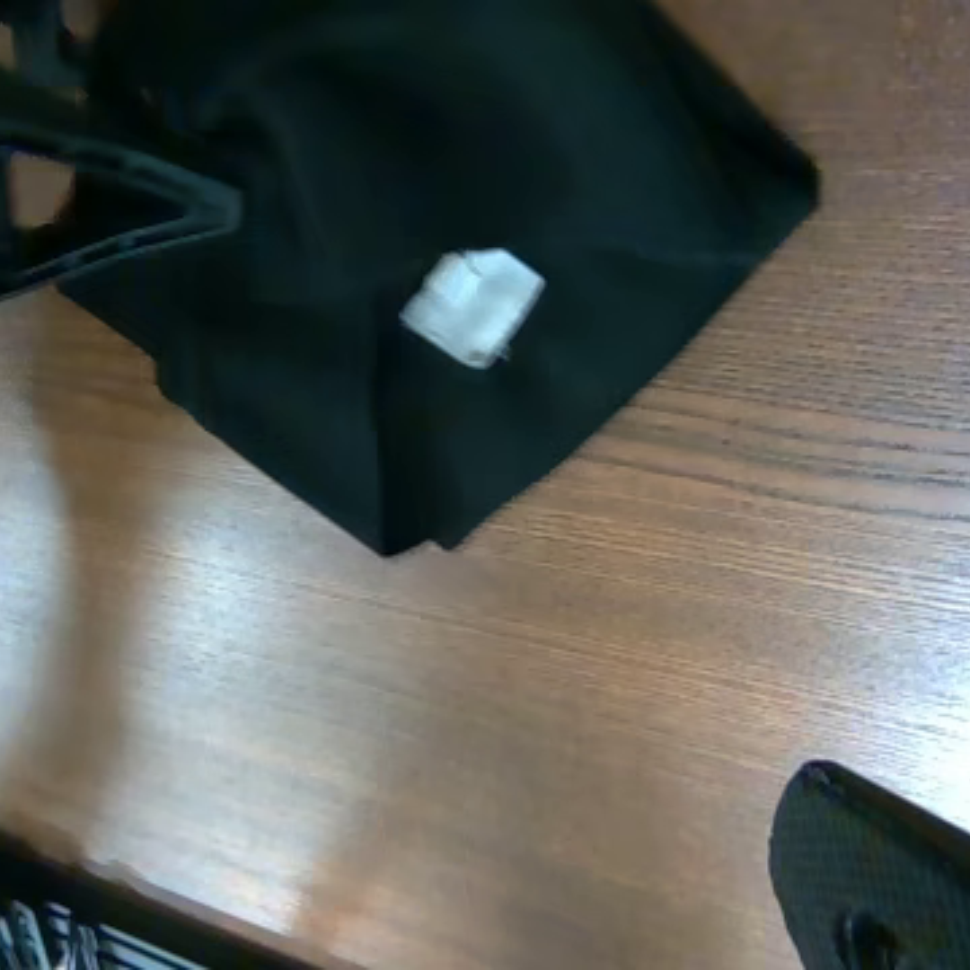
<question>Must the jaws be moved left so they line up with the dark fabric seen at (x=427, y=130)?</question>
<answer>Nope.</answer>
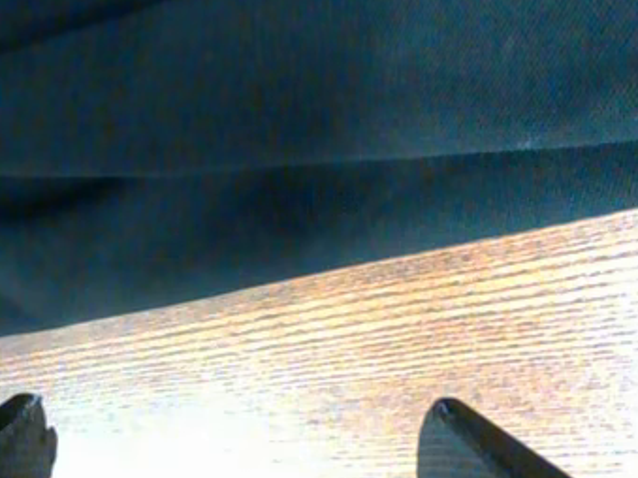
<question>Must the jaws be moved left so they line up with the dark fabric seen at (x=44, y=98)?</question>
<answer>Yep.</answer>
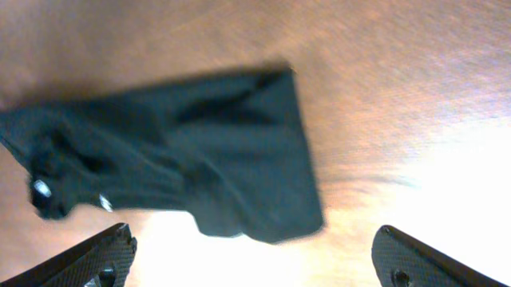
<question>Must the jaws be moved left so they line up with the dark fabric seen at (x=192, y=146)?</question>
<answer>Yep.</answer>
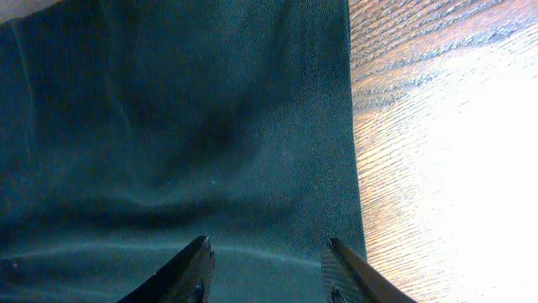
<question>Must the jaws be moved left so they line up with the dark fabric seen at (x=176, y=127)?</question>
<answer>Yep.</answer>
